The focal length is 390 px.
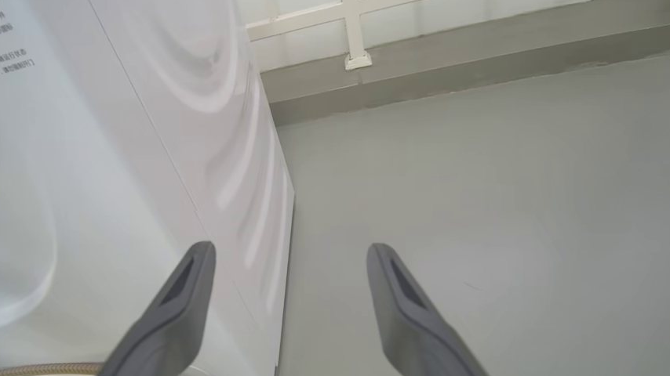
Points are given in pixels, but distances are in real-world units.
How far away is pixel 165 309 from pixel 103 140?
8.18 inches

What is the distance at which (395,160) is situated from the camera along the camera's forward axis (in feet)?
2.927

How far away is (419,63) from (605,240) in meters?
0.684

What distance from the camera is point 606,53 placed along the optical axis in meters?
1.047

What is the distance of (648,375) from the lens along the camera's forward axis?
436 mm

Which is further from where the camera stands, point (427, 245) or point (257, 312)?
point (427, 245)

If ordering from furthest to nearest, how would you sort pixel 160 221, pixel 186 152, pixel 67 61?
pixel 186 152
pixel 160 221
pixel 67 61

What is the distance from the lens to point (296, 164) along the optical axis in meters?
0.966

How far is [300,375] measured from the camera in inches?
19.86

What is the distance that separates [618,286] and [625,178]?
9.55 inches

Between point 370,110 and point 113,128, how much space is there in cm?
92.9

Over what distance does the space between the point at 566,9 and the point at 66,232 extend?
1387 millimetres

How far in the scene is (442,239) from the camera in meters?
0.666

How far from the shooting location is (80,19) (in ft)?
0.744

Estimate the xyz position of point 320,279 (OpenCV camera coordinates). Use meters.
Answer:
(-0.025, 0.153, 0.640)

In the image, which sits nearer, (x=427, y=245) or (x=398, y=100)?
(x=427, y=245)

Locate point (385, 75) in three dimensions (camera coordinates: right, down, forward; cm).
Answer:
(13.1, -30.4, 110.8)

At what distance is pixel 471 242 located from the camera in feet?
2.129

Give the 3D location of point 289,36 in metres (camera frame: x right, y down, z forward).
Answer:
(-0.145, -0.462, 1.211)

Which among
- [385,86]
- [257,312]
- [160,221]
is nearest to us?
[160,221]

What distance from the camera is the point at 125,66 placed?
0.266 meters

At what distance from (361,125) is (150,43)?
78.9cm

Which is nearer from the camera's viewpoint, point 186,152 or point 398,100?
point 186,152
